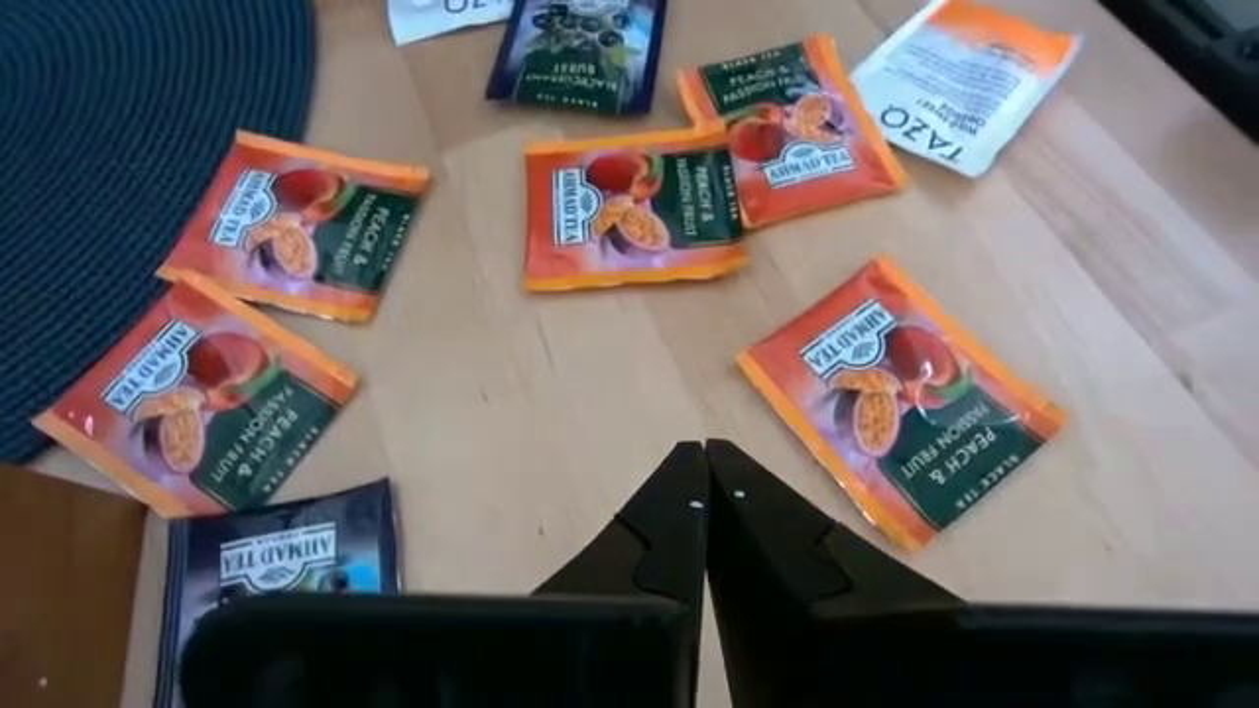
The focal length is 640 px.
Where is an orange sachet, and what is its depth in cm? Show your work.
Location: (903, 394)
Edge pixels: (820, 299), (987, 490)
Size in the image = sqrt((987 - 820)**2 + (490 - 299)**2) = 254 px
Real size ~ 7.4 cm
Distance from the camera = focal length * real size / size in the image = 640 * 7.4 / 254 = 18.6 cm
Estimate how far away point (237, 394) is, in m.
0.20
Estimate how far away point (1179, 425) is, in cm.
19.0
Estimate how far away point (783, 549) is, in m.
0.07
